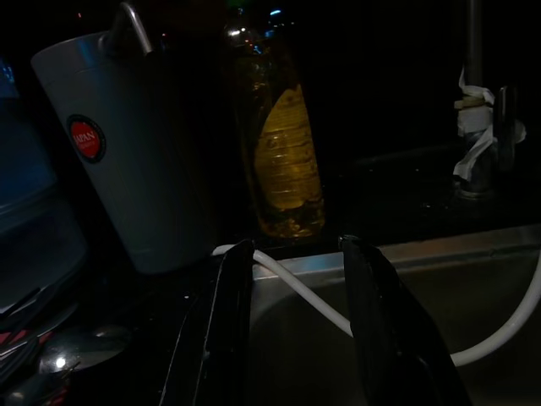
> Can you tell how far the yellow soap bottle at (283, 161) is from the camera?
372 millimeters
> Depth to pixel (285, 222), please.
389 millimeters
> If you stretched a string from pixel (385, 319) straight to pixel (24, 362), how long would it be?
258 millimeters
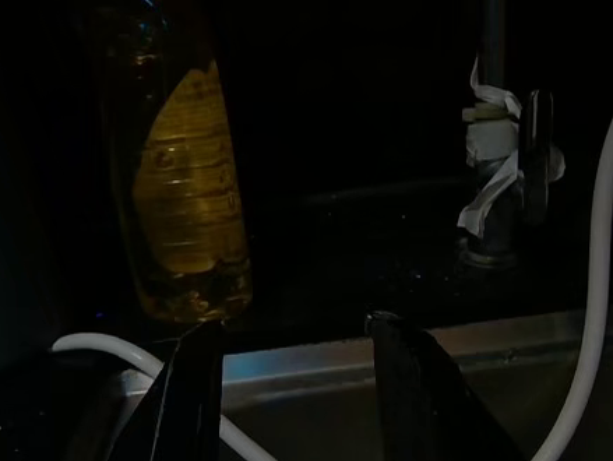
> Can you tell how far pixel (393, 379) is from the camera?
95 millimeters
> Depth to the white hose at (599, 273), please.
329 millimeters
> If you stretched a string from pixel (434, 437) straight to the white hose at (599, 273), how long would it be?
293 millimeters
